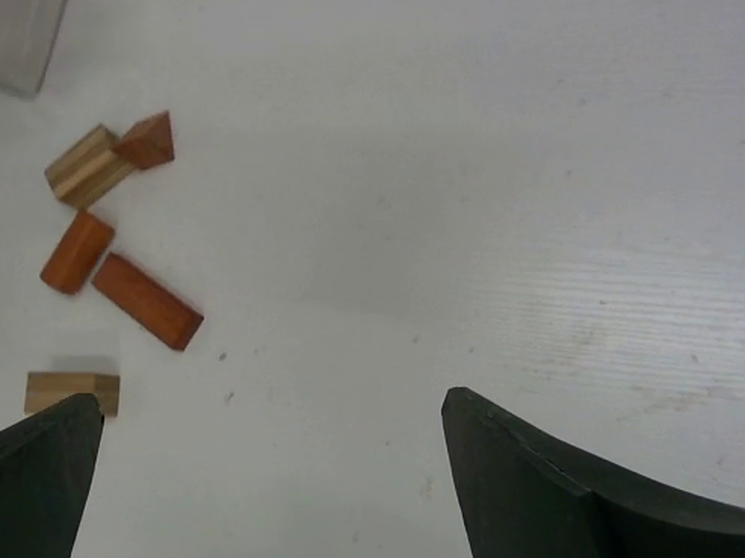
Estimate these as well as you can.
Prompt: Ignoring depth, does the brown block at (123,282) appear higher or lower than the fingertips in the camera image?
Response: higher

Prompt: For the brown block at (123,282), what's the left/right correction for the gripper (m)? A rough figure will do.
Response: 0.11 left

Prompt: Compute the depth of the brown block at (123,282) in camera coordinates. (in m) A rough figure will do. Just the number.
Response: 0.42

